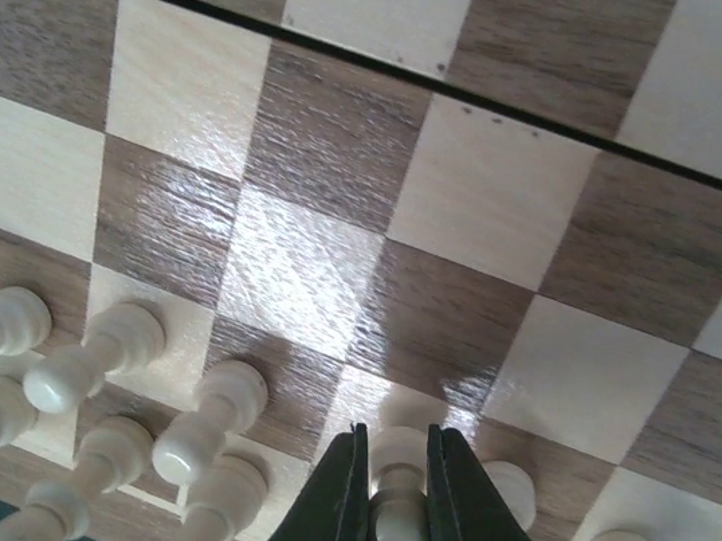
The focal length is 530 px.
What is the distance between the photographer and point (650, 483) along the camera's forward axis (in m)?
0.11

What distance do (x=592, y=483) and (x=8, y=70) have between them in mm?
148

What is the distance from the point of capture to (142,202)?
0.366 ft

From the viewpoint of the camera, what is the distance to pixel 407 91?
0.303 ft

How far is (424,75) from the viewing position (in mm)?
91

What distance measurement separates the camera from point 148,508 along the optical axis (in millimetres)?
141

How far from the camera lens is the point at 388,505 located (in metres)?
0.09

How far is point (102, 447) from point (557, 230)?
0.371 ft

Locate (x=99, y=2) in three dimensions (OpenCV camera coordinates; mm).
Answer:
(-49, -50, 100)

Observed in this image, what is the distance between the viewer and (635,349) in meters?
0.10

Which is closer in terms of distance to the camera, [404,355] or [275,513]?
[404,355]

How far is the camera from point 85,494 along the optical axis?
114 millimetres

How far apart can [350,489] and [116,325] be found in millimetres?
71

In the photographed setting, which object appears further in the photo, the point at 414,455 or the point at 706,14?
the point at 414,455

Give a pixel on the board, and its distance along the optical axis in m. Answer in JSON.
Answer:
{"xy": [494, 206], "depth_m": 0.095}

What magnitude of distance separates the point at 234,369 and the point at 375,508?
0.04 m

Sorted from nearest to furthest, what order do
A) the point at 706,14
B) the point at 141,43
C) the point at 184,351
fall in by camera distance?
the point at 706,14, the point at 141,43, the point at 184,351

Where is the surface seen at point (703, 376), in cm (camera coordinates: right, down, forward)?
(6.5, 2.0, 9.6)
